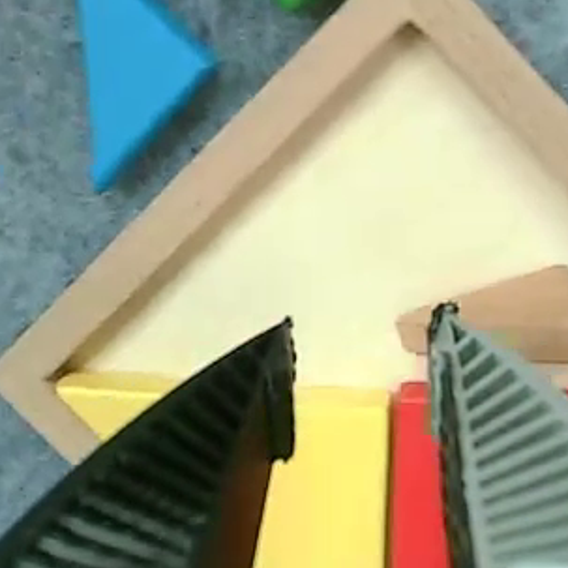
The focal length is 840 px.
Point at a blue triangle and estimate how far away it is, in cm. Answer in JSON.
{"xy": [143, 60], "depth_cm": 15.8}
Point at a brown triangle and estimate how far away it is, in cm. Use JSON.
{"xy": [535, 310], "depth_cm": 16.2}
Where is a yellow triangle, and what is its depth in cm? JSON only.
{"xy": [317, 567], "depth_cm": 17.5}
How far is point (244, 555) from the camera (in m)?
0.10
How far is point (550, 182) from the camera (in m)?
0.16
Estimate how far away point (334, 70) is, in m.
0.15
